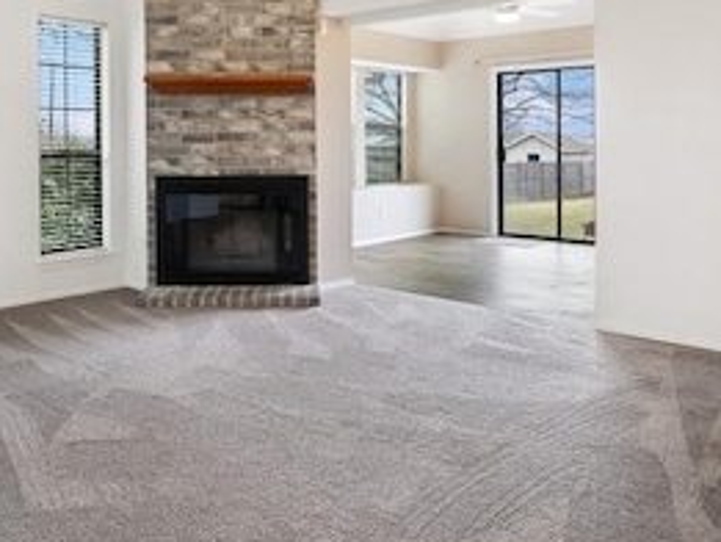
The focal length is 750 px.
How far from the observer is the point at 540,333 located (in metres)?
5.19

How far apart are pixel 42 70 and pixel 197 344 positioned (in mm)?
2754

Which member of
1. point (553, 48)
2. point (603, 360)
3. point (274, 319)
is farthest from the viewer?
point (553, 48)

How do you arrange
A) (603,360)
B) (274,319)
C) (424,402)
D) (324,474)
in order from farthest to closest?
(274,319) > (603,360) > (424,402) > (324,474)

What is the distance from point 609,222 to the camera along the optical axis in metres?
5.11

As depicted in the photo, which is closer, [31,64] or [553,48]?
[31,64]

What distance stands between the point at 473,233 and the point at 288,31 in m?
5.21

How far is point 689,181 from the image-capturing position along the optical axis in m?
4.78

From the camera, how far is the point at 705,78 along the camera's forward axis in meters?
4.60

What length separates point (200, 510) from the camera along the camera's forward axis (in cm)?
279

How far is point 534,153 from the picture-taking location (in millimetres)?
10273

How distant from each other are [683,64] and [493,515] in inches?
126

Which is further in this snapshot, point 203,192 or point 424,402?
point 203,192

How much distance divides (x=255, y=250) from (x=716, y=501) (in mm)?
4085

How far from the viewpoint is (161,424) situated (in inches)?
141

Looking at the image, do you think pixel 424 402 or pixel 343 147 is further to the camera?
pixel 343 147

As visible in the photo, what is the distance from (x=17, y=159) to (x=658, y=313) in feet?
15.7

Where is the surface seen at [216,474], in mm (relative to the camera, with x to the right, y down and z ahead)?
(-573, 765, 3076)

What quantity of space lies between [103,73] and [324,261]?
2.52m

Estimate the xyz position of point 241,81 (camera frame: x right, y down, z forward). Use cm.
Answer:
(-96, -152, 581)

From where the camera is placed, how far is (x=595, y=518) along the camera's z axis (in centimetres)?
279

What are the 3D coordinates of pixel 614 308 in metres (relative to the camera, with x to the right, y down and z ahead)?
(1.64, 0.20, 5.19)

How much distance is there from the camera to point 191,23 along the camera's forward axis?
5.83 m
